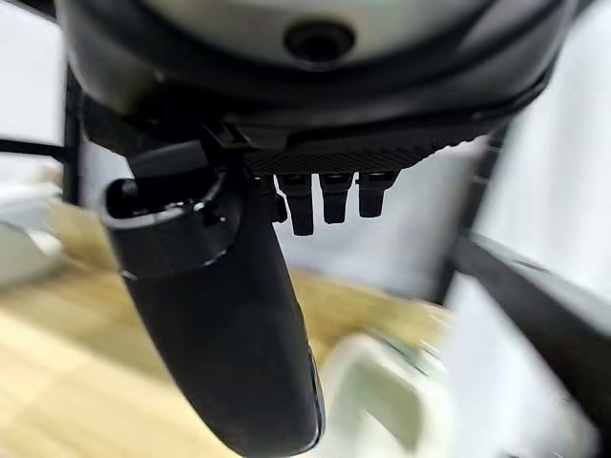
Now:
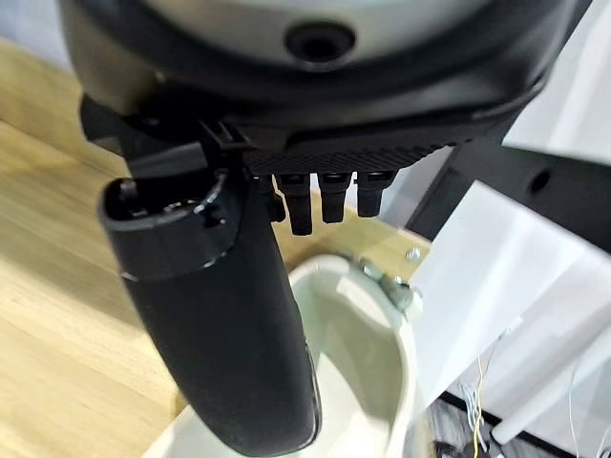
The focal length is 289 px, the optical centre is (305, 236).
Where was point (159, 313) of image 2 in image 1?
on the gripper
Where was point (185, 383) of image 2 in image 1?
on the gripper
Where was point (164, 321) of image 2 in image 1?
on the gripper
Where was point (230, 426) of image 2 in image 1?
on the gripper
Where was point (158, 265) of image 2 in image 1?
on the gripper
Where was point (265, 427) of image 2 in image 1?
on the gripper
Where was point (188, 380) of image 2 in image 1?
on the gripper
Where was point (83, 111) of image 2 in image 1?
on the gripper
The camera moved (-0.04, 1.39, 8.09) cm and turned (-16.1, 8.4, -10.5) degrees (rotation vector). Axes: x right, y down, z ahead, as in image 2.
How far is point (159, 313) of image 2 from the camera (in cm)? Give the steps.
In image 1: it moves with the camera, so can't triangulate
Estimated depth ≈ 6.3 cm
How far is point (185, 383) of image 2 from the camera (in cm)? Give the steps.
In image 1: it moves with the camera, so can't triangulate
Estimated depth ≈ 7.5 cm
